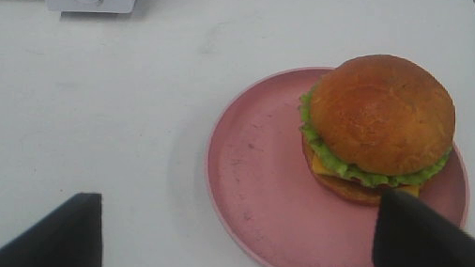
In the approach direction, what's the distance between the fingertips and the pink plate at (x=258, y=196)?

Roughly 23.0 centimetres.

Give the lateral move that would center the gripper on the pink plate at (x=258, y=196).

Right: 2.1 centimetres.

